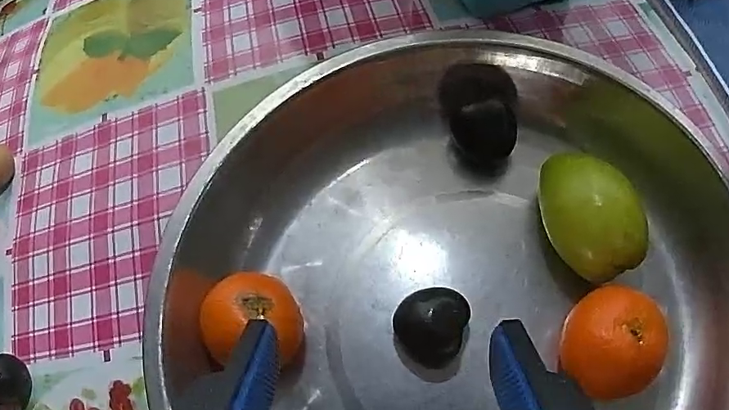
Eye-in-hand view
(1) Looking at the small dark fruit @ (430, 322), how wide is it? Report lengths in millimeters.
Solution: about 25 millimeters
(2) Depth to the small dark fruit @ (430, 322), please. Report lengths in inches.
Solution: about 6.6 inches
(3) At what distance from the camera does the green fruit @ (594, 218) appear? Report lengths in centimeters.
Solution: about 16.5 centimeters
